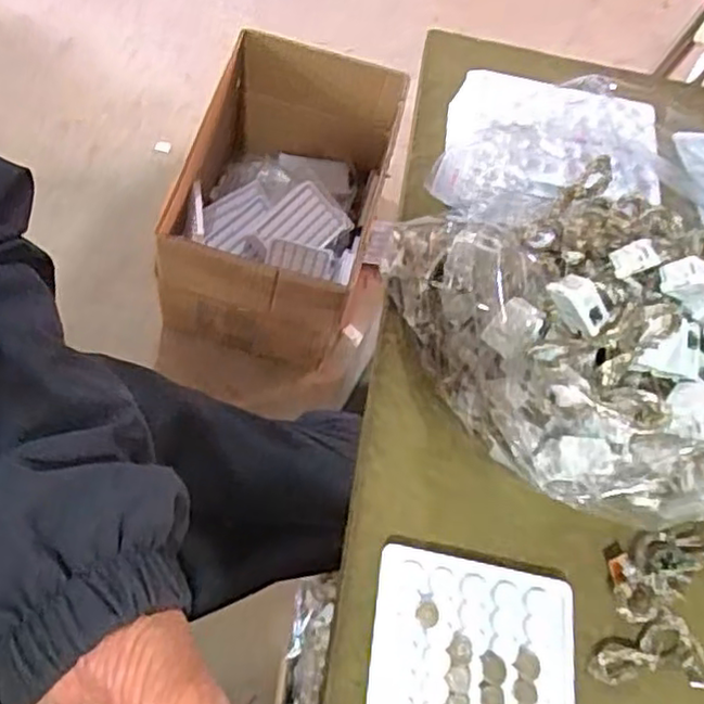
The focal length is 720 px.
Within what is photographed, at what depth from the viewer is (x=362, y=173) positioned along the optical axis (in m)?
1.31

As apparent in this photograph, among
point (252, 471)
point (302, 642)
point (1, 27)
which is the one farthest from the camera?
point (1, 27)

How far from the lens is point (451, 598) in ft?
1.24

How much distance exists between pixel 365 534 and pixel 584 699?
0.406 ft

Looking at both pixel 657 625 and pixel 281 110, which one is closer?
pixel 657 625

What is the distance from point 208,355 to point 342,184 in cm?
39.8

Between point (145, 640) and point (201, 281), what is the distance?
77.0 cm

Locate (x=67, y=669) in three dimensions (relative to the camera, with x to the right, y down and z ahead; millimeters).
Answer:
(-103, 112, 260)

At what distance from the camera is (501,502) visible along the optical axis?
41.7cm

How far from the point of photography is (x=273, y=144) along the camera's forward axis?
130.6 cm

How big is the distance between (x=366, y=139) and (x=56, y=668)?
112.0 cm

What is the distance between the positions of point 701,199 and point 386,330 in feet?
0.63

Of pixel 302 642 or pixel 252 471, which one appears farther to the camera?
pixel 302 642

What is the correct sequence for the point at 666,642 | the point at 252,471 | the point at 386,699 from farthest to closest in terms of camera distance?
the point at 252,471 > the point at 666,642 > the point at 386,699

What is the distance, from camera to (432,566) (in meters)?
0.38

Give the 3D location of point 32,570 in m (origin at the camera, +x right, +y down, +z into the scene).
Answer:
(-0.120, 0.080, 0.264)

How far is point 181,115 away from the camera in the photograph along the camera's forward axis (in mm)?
1364

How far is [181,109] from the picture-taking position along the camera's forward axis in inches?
54.43

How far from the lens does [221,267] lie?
931 millimetres

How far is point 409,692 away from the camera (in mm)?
358

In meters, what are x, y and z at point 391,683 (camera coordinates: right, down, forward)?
(0.015, 0.152, 0.359)

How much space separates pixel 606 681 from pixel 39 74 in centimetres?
150.5

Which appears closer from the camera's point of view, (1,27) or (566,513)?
(566,513)
